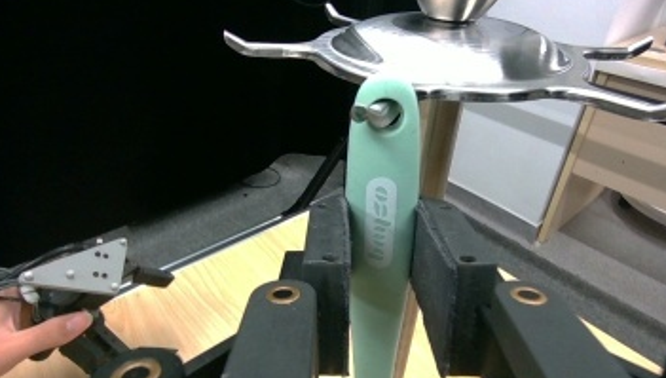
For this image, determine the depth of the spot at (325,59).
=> roughly 0.120 m
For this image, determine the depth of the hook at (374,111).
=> roughly 0.087 m
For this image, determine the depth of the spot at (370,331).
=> roughly 0.119 m
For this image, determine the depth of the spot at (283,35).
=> roughly 1.558 m
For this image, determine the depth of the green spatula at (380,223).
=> roughly 0.097 m
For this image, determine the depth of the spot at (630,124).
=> roughly 1.229 m
